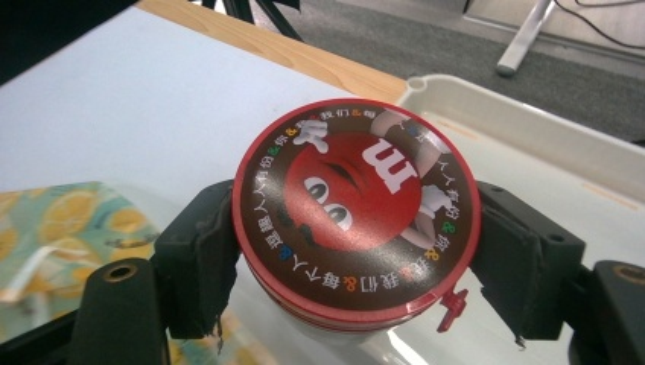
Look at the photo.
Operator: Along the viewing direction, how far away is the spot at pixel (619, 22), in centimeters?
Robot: Roughly 125.4 cm from the viewpoint.
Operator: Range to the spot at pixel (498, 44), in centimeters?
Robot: Looks like 128.6 cm.
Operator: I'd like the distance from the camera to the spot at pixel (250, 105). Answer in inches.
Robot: Looks like 12.5 in.
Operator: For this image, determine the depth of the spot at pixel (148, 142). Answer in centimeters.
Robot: Approximately 30.2 cm.
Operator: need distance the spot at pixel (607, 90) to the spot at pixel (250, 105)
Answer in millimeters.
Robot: It's about 1343 mm.
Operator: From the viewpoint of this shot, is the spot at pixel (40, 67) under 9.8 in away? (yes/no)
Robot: No.
